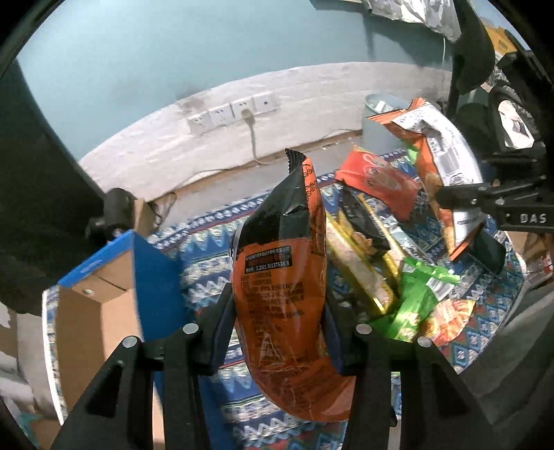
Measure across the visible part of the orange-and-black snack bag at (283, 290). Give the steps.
True size ≈ 4.4 cm
Edges: (234, 299), (325, 283)
Apparent size = √((325 − 234)² + (299 − 283)²) = 92 px
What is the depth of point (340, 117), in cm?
84.7
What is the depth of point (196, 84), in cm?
55.1
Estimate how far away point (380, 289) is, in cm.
24.2
